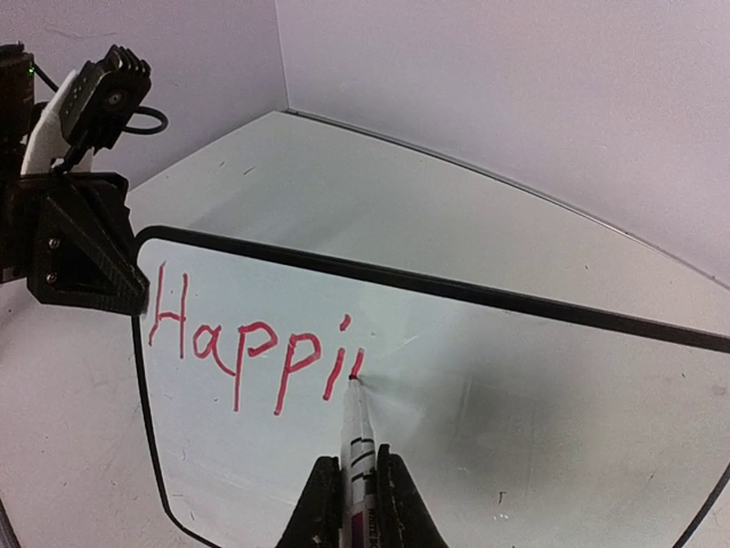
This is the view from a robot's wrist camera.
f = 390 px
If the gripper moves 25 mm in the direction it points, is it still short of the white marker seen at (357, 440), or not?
no
